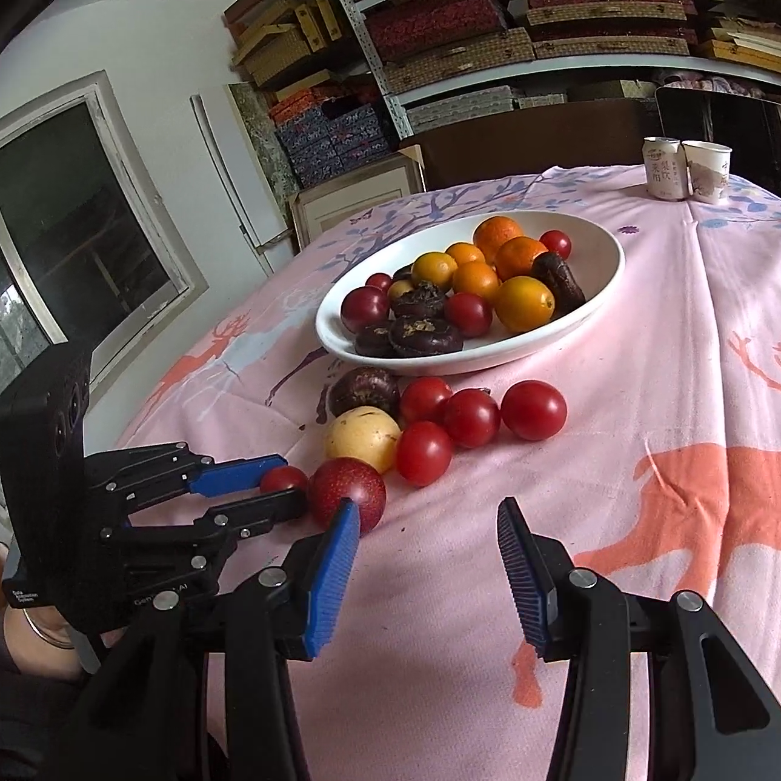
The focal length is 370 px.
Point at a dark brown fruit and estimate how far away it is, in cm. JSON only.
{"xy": [415, 337], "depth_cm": 21.8}
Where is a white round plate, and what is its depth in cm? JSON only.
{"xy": [597, 261], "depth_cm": 26.0}
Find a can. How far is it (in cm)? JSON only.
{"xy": [664, 157], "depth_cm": 33.6}
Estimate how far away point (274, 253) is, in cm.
147.0
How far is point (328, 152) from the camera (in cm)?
131.2
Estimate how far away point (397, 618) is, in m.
0.137
